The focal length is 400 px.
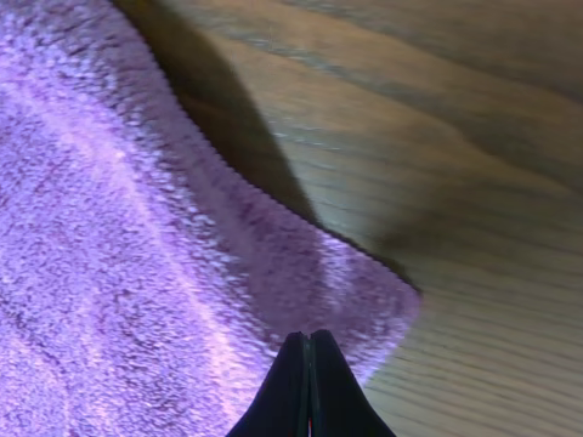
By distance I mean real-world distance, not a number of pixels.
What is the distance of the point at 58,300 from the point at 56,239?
0.024 m

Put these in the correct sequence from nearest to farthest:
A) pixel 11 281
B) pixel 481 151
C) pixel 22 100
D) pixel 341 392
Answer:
pixel 341 392, pixel 481 151, pixel 22 100, pixel 11 281

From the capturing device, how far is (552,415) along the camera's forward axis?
11.8cm

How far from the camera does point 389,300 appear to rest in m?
0.120

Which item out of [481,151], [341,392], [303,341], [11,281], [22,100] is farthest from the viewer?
[11,281]

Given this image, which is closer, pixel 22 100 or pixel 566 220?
pixel 566 220

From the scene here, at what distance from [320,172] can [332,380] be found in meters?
0.066

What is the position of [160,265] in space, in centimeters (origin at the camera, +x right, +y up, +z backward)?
(-4.3, -1.5, -13.1)

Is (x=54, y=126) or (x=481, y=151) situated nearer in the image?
(x=481, y=151)

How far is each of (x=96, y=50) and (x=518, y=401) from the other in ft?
0.533

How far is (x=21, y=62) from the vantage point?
0.116 meters

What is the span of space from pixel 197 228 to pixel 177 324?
4.0cm

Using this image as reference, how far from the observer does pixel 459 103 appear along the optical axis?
0.347 feet

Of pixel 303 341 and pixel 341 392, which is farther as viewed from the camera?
pixel 303 341

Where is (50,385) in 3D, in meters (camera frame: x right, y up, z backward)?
(-0.095, -0.066, -0.158)

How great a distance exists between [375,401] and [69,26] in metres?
0.147

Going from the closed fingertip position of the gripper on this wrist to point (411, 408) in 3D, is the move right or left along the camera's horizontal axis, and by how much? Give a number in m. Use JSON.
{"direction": "right", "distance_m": 0.037}

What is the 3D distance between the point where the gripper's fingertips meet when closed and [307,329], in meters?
0.027

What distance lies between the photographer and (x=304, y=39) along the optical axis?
0.111 metres

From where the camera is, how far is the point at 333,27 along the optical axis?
4.29 inches

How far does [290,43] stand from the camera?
0.369 feet

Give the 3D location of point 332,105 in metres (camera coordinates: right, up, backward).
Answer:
(0.012, 0.033, -0.113)

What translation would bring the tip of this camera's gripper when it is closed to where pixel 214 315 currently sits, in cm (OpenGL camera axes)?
(-2.7, 0.5, -2.8)

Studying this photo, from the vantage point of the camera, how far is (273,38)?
0.113 metres

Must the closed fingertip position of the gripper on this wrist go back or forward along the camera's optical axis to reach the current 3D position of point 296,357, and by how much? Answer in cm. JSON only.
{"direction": "back", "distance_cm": 1.7}

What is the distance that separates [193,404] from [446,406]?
0.285ft

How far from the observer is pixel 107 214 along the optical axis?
0.436 ft
